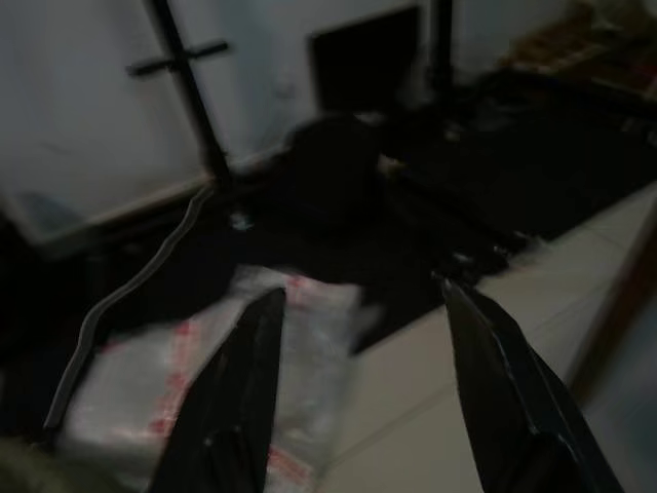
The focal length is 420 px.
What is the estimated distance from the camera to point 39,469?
58.4 centimetres

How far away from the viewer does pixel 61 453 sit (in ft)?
2.380

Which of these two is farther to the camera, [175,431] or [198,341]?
[198,341]

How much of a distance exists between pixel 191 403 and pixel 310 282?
1.015 metres

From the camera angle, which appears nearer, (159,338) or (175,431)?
(175,431)

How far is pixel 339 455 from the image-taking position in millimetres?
840

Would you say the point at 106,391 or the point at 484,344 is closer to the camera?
the point at 484,344

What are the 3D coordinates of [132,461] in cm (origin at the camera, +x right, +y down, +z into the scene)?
(-33.4, 36.2, 70.8)

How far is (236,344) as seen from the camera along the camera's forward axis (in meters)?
0.087

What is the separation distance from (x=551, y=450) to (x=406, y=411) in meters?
0.882

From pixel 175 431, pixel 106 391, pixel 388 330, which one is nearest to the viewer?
pixel 175 431

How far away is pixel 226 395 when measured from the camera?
7.5 cm

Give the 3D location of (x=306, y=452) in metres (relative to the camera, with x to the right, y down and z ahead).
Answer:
(-0.049, 0.396, 0.809)

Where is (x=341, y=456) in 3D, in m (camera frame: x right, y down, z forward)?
(0.019, 0.419, 0.839)

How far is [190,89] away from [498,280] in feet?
3.068

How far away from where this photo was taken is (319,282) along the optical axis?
3.600ft

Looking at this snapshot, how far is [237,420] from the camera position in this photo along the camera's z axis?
71 millimetres

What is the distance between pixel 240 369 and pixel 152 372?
0.814 m

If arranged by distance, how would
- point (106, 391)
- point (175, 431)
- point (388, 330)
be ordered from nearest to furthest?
point (175, 431) → point (106, 391) → point (388, 330)

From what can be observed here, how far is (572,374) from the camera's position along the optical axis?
681 millimetres

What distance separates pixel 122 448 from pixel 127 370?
5.68 inches

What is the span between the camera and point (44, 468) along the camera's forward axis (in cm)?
58.7
